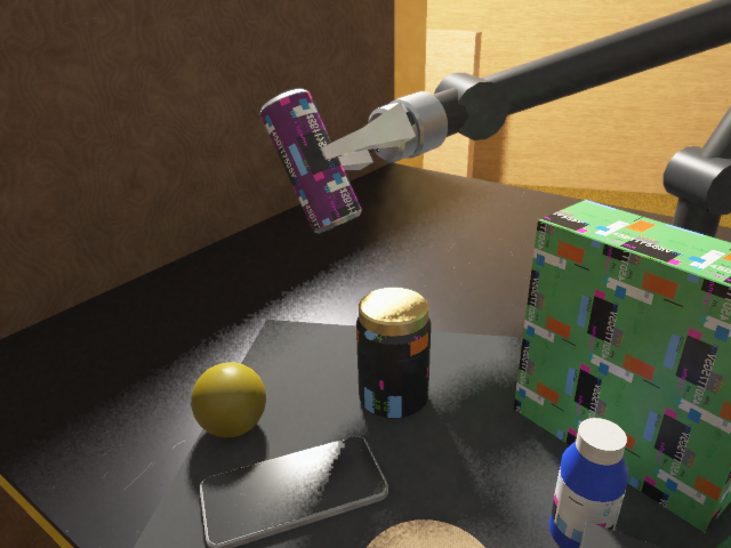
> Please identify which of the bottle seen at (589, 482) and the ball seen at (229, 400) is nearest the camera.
The bottle.
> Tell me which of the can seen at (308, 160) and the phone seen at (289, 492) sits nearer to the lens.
The phone.
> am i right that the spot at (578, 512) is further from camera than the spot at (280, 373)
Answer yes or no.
No.
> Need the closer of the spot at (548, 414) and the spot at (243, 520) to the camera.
The spot at (243, 520).
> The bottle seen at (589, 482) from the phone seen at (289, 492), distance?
0.227 m.
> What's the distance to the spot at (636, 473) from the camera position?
0.450 m.
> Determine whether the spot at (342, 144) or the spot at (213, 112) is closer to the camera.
The spot at (342, 144).
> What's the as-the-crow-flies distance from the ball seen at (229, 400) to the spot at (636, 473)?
0.339 m.
